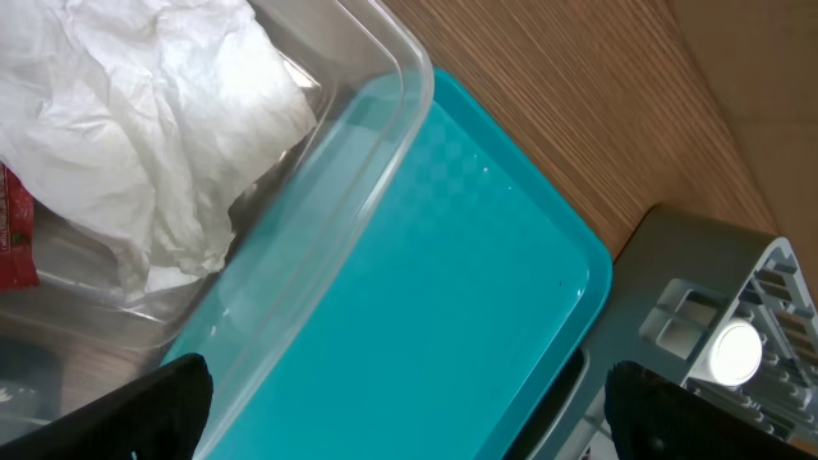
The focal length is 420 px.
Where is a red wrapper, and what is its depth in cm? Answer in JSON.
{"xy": [27, 280], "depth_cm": 15.9}
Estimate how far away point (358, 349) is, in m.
0.294
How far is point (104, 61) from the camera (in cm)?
15.7
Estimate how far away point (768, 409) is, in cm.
61.8
